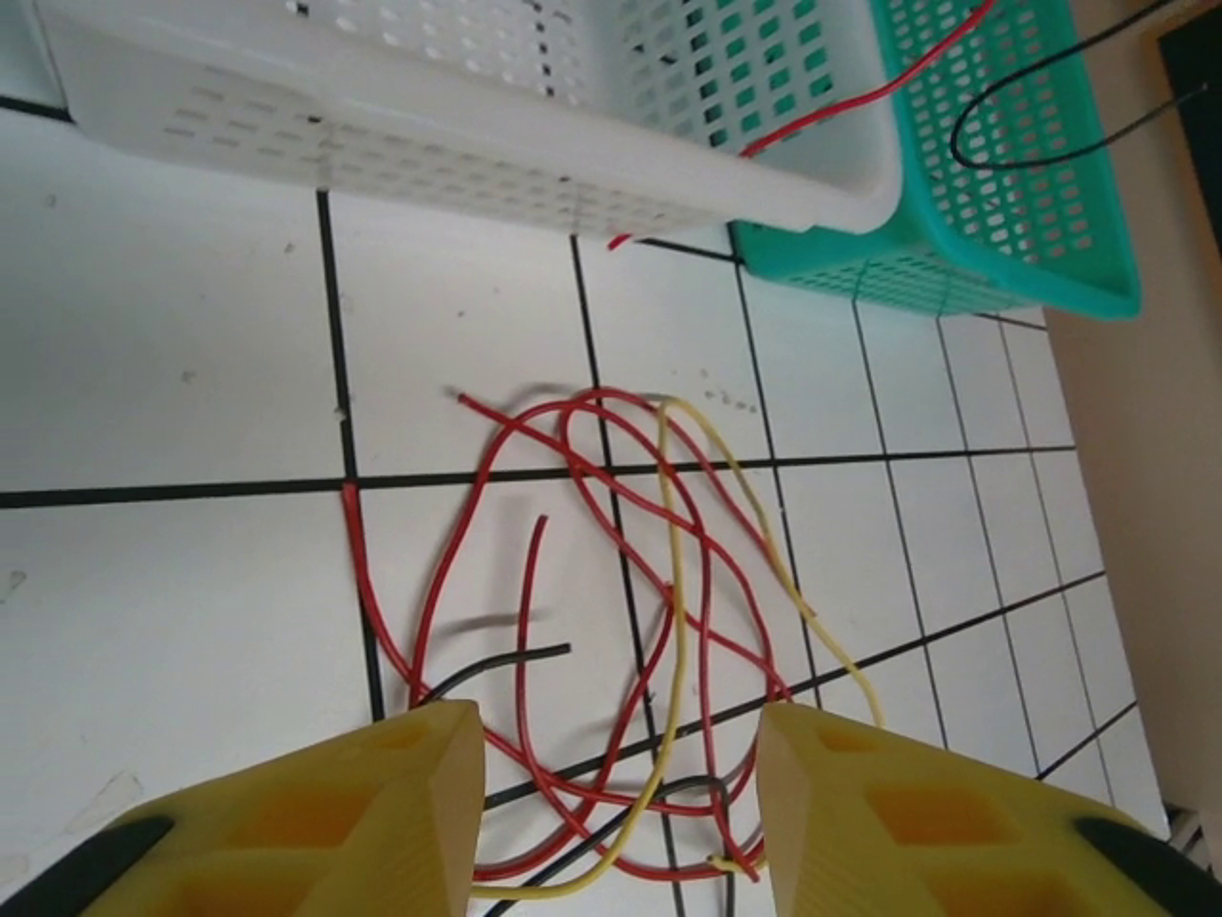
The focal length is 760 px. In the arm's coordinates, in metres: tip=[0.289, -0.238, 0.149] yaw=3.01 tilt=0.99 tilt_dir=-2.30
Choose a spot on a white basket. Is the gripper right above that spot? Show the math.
White basket: pixel (575, 115)
Going straight down, the gripper lands at: (267, 716)
Error right in the picture ≈ 0.014 m
Error up in the picture ≈ 0.125 m
Picture right, in the arm's axes = (cos(yaw), sin(yaw)) = (cos(3.01), sin(3.01)) = (-0.991, 0.131)
Picture up, in the arm's axes = (-sin(yaw), cos(yaw)) = (-0.131, -0.991)
Move = error right × picture right + error up × picture up = 0.014 × (-0.991, 0.131) + 0.125 × (-0.131, -0.991) = (-0.030, -0.122) m
New position = tip + move = (0.289, -0.238) + (-0.030, -0.122) = (0.259, -0.360) m
Length of the move = √((-0.030)² + (-0.122)²) = 0.126 m
Lined up (within 0.02 m)? 0.126 ≥ 0.02, so no
